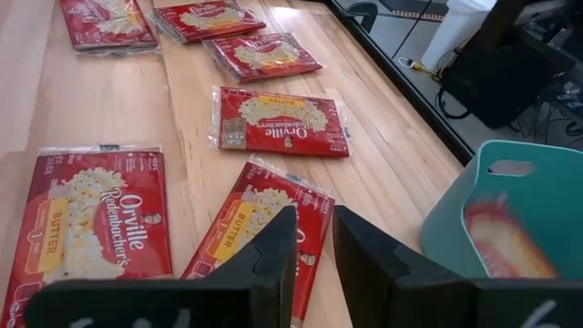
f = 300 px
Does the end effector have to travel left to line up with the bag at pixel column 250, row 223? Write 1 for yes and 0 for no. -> 1
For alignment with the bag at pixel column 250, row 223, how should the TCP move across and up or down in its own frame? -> Shift 4.6 cm to the left and 9.0 cm down.
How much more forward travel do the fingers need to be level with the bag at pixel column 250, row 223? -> It's 14.0 cm.
